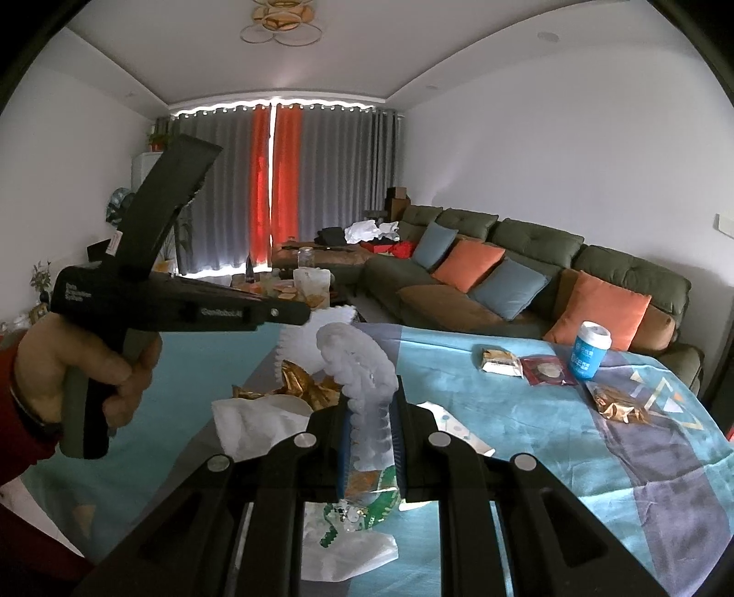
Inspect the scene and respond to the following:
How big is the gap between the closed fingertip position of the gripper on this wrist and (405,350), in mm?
259

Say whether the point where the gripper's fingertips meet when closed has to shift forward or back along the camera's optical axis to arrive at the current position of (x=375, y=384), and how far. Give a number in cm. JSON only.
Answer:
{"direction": "back", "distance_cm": 2.1}

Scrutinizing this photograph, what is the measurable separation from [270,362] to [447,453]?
0.309 m

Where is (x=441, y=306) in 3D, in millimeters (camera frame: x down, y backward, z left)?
(-71, -1485, -386)

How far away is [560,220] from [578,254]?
0.392 m

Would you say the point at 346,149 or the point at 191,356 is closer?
the point at 191,356

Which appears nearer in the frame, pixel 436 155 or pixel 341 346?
pixel 341 346

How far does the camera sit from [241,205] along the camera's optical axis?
3.181m

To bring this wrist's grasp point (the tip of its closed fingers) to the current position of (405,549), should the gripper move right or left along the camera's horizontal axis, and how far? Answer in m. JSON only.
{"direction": "right", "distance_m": 0.023}

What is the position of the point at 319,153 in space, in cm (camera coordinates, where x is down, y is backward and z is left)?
(-218.7, -321.9, 66.8)

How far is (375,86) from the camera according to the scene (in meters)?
2.551

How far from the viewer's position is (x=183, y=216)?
2894 mm

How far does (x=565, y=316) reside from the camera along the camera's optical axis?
1.074 metres

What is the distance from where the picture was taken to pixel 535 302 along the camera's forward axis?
138.2 cm

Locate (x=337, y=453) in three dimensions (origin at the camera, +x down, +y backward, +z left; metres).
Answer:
(0.038, -0.074, 0.009)

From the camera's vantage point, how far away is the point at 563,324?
3.501ft

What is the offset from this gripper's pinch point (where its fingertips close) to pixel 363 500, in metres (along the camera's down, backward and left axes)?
(0.068, -0.009, 0.005)

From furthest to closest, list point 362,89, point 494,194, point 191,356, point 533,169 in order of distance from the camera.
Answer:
point 362,89 > point 494,194 > point 533,169 > point 191,356

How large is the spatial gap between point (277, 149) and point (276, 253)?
169.1 cm

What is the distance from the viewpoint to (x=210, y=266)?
131.32 inches

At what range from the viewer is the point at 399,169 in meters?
3.585

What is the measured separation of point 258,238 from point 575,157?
11.672 feet

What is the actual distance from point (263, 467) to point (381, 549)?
12.4cm

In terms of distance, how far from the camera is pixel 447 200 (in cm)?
272.5

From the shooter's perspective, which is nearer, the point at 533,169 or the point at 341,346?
the point at 341,346

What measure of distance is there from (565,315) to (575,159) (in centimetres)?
113.2

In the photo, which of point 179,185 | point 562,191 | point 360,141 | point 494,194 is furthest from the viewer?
point 360,141
